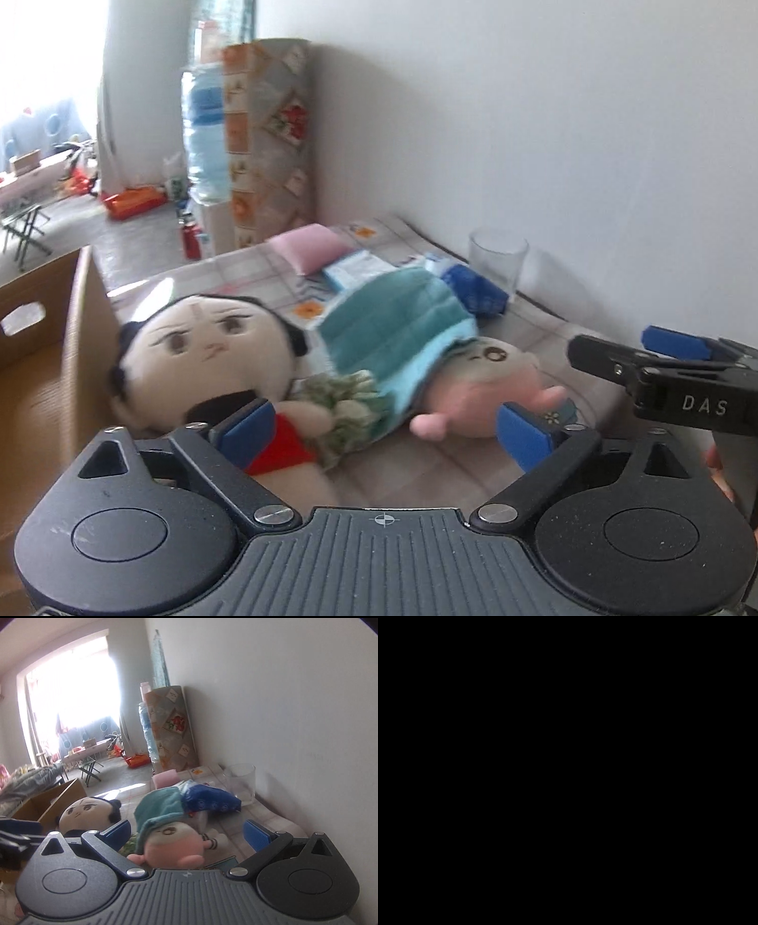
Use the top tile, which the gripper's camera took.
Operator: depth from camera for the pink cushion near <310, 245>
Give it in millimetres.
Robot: I'd estimate 520 mm.
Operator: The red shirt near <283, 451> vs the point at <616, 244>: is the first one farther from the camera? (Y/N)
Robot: N.
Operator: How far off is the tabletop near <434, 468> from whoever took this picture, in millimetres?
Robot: Somewhere near 269 mm.
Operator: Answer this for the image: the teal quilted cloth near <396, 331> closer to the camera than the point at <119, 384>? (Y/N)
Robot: N.
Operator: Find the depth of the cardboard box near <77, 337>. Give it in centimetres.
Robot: About 23.2 cm from the camera.
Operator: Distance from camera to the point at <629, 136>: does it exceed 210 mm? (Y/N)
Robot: Y.
